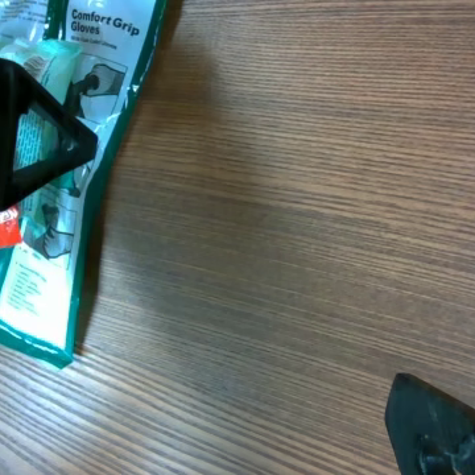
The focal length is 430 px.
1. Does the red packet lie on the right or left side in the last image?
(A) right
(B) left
(B)
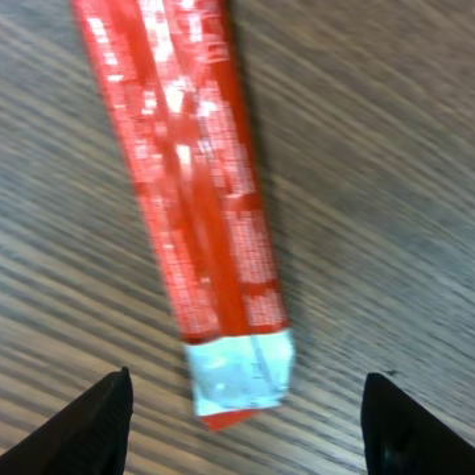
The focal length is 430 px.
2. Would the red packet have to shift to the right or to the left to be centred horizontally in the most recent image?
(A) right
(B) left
(A)
